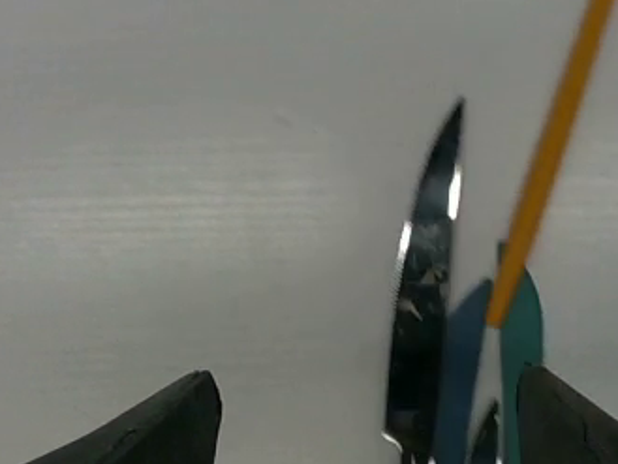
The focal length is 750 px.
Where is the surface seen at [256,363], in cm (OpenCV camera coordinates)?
(-1.7, 4.4, 24.9)

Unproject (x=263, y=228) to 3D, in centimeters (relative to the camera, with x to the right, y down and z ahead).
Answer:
(-1.4, -0.1, 24.9)

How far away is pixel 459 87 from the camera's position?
238 millimetres

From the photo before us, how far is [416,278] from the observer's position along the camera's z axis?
0.24 m

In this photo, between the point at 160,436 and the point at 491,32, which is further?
the point at 491,32

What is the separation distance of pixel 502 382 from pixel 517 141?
0.254 ft

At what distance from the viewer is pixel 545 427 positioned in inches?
4.54

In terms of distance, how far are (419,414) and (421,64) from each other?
0.11 metres

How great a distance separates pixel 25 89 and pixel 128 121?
1.48 inches

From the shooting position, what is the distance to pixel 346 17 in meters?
0.24

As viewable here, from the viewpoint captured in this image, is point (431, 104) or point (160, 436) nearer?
point (160, 436)

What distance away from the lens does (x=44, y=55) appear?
264 mm

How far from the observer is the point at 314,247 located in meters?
0.25

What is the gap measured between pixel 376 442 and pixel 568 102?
0.415ft

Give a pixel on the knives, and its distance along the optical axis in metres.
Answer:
(427, 265), 0.239 metres

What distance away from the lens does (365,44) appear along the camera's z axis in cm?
24.4

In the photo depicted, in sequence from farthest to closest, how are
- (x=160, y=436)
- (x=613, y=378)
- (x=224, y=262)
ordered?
(x=224, y=262), (x=613, y=378), (x=160, y=436)

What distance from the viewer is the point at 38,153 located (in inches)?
10.39
